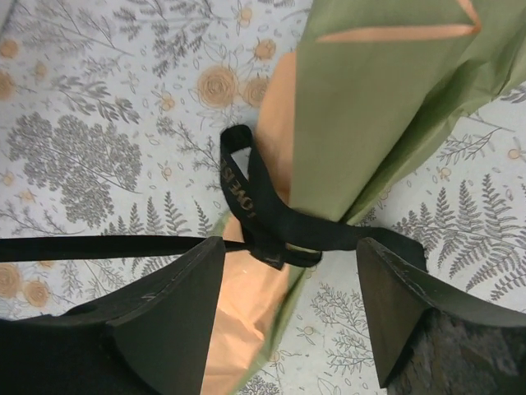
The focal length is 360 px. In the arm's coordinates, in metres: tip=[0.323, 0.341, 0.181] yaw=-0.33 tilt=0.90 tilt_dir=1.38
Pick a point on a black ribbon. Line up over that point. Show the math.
Black ribbon: pixel (279, 230)
Where the gripper would land: (315, 229)
Offset right in the image ≈ -0.024 m
Offset up in the image ≈ 0.000 m
Image right, in the arm's axes = (cos(yaw), sin(yaw)) = (cos(-0.33), sin(-0.33)) = (0.946, -0.324)
Image up, in the arm's axes = (-sin(yaw), cos(yaw)) = (0.324, 0.946)
Move = offset right * image right + offset up * image up = -0.024 * (0.946, -0.324) + 0.000 * (0.324, 0.946) = (-0.023, 0.008) m
Goal = tip + move = (0.323, 0.341) + (-0.023, 0.008) = (0.300, 0.349) m
Length of the move = sqrt((-0.023)^2 + 0.008^2) = 0.024 m
Lined up before moving (within 0.02 m)? 0.024 >= 0.02, so no
